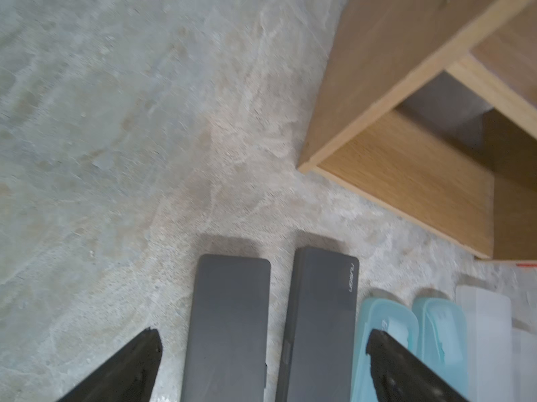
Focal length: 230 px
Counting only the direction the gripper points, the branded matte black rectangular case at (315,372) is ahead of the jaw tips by 6.3 cm.
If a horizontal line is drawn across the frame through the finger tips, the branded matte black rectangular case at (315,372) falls below it.
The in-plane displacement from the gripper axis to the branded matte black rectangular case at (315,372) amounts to 4.7 cm to the right and 13.6 cm down.
